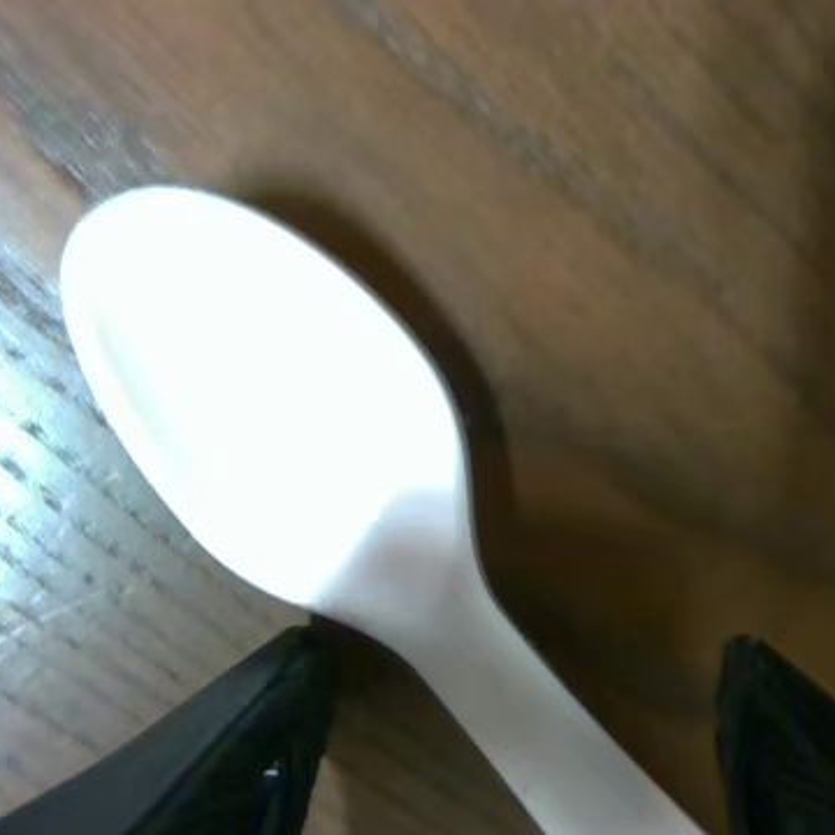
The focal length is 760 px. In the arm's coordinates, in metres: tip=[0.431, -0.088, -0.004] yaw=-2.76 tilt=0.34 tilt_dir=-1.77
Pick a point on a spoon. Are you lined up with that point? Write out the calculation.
Spoon: at (272, 393)
Spot straight below the gripper: (512, 676)
Error right in the image ≈ -0.029 m
Error up in the image ≈ 0.038 m
Image right, in the arm's axes = (cos(yaw), sin(yaw)) = (cos(-2.76), sin(-2.76)) = (-0.928, -0.372)
Image up, in the arm's axes = (-sin(yaw), cos(yaw)) = (0.372, -0.928)
Move = error right · image right + error up · image up = -0.029 · (-0.928, -0.372) + 0.038 · (0.372, -0.928) = (0.041, -0.024) m
Target = tip + move = (0.431, -0.088) + (0.041, -0.024) = (0.472, -0.112) m
Length of the move = √(0.041² + (-0.024)²) = 0.048 m
Lined up (within 0.02 m)? 0.048 ≥ 0.02, so no
